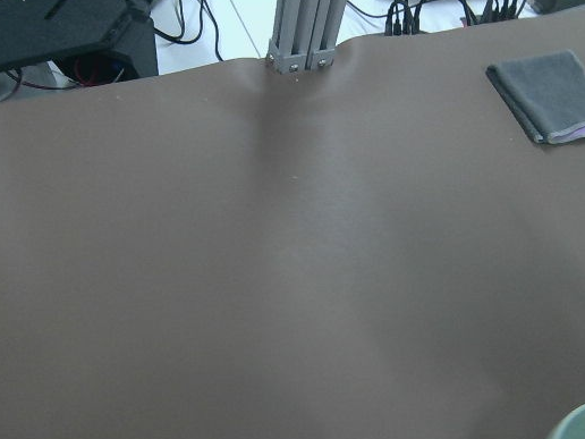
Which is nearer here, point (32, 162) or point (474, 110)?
point (32, 162)

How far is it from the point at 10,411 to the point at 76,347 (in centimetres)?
5.8

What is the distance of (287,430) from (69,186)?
10.79 inches

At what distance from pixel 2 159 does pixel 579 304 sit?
1.742ft

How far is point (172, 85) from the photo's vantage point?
0.54 metres

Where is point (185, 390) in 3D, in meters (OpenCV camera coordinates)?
(-0.079, 0.126, 0.386)

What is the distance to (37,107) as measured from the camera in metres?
0.50

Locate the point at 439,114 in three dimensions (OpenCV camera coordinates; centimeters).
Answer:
(16.1, -11.5, 57.6)

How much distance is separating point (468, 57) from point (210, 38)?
34.2 cm

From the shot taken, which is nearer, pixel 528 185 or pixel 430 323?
pixel 430 323

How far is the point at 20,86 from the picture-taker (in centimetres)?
58.5

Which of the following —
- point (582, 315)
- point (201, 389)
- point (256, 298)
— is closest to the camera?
point (201, 389)

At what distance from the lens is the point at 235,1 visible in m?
0.78

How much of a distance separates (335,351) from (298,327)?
0.114ft

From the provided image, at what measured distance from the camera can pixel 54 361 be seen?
15.17 inches

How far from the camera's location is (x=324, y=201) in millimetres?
493

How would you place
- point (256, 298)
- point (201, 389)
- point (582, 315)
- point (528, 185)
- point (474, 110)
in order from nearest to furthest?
point (201, 389)
point (256, 298)
point (582, 315)
point (528, 185)
point (474, 110)

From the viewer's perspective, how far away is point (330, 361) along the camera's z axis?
41.2 centimetres

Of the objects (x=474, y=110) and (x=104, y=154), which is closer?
(x=104, y=154)

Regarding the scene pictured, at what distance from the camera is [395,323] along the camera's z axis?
0.44 m

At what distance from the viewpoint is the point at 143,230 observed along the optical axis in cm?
45.1

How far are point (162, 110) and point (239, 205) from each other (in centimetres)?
12.9

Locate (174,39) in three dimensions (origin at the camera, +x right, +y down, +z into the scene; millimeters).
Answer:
(-157, -240, 720)
